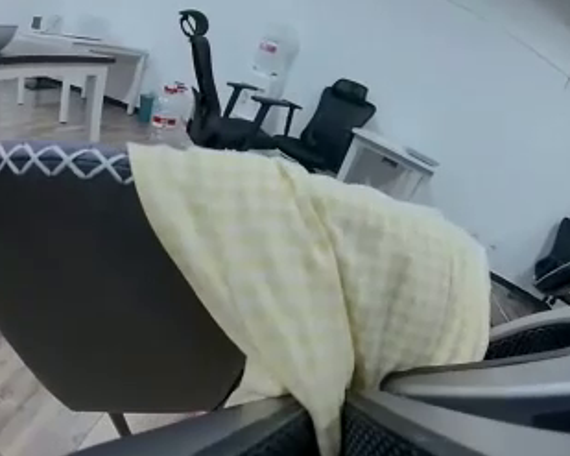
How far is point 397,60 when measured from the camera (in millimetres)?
2065

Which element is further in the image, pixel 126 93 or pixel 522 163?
pixel 126 93

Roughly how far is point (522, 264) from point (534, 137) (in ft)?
4.22

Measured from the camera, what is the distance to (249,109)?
238.2 cm

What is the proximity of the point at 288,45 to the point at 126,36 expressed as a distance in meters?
1.92

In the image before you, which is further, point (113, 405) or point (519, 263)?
point (519, 263)

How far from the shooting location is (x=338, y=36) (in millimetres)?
2143

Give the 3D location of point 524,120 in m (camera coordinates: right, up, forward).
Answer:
(2.050, 1.011, 1.853)

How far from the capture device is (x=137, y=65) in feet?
8.90

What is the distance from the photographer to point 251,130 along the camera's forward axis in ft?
5.58

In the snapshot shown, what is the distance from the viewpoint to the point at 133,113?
2.90 meters

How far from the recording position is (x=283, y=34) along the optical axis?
2.27 meters

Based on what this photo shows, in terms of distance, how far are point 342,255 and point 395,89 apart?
2541 mm

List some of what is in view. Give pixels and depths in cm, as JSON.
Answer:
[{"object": "garment", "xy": [331, 276], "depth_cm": 10.0}]

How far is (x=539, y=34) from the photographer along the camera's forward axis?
1.58 metres

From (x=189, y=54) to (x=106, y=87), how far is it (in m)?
1.21

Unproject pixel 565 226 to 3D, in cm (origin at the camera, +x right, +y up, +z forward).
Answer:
(258.8, 8.7, 183.5)

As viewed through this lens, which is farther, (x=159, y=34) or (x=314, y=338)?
(x=159, y=34)
